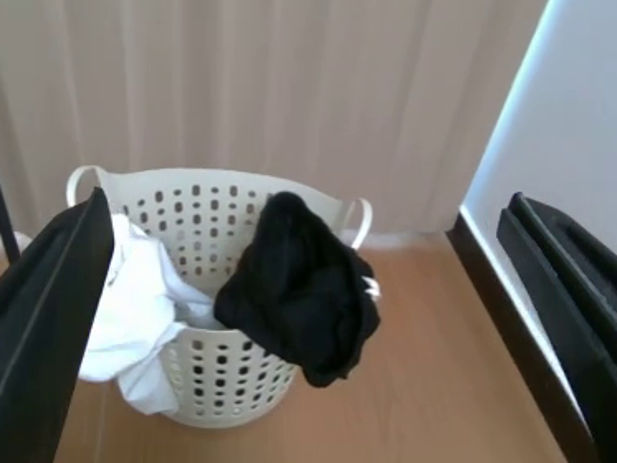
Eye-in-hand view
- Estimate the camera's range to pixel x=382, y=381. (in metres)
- About 1.086 m
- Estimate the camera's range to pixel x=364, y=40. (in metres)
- About 1.046 m
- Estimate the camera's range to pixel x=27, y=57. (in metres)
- About 0.944 m
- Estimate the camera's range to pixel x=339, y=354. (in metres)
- About 0.690 m
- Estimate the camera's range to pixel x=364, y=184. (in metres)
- About 1.301 m
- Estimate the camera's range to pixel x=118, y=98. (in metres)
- About 1.019 m
